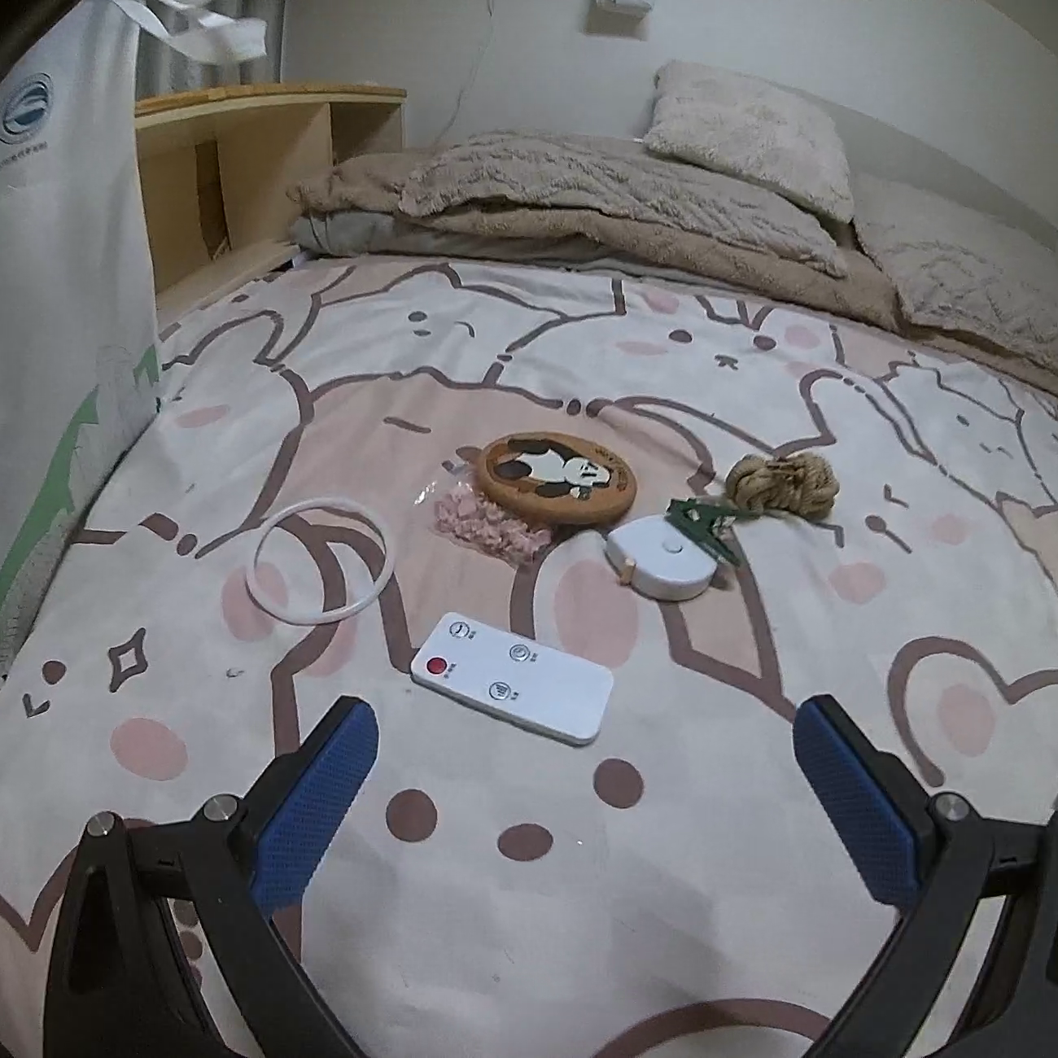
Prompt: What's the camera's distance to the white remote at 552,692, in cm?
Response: around 20.3 cm

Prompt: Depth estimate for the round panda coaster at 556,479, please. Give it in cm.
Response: around 28.9 cm

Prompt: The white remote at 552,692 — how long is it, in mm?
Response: around 84 mm

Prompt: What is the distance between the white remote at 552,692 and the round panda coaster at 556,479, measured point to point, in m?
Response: around 0.133 m

